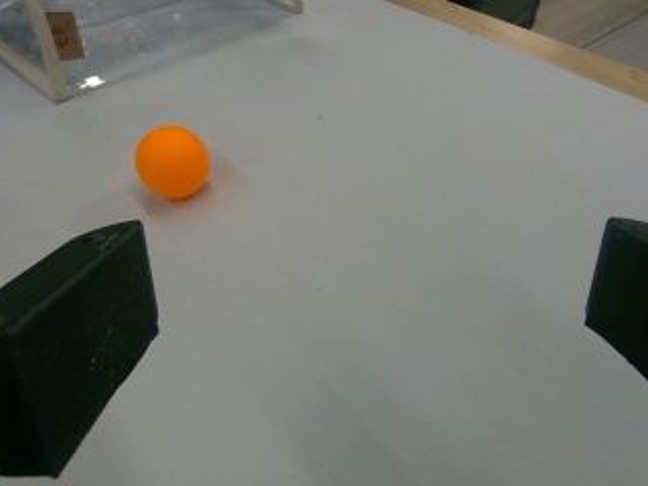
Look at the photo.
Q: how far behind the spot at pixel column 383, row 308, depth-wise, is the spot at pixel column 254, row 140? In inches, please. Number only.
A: 3.5
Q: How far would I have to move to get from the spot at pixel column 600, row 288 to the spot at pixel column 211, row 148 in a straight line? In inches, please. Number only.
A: 10.0
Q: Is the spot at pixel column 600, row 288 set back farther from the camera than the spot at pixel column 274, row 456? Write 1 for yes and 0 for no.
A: 0
